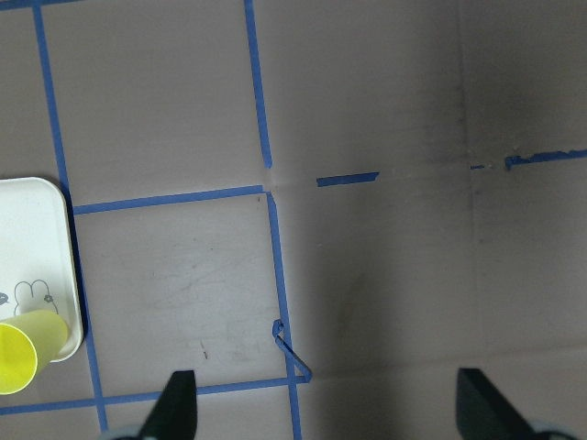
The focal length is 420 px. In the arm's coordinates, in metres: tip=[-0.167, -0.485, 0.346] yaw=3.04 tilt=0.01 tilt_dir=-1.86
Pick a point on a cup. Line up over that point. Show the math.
Cup: at (33, 336)
Where the gripper would land: (305, 241)
Error right in the picture ≈ -0.287 m
Error up in the picture ≈ -0.087 m
Picture right, in the arm's axes = (cos(yaw), sin(yaw)) = (cos(3.04), sin(3.04)) = (-0.995, 0.101)
Picture up, in the arm's axes = (-sin(yaw), cos(yaw)) = (-0.101, -0.995)
Move = error right * picture right + error up * picture up = -0.287 * (-0.995, 0.101) + (-0.087) * (-0.101, -0.995) = (0.294, 0.058) m
New position = tip + move = (-0.167, -0.485) + (0.294, 0.058) = (0.127, -0.427) m
Distance to move = sqrt(0.294^2 + 0.058^2) = 0.300 m
Lined up already (within 0.02 m)? 0.300 >= 0.02, so no
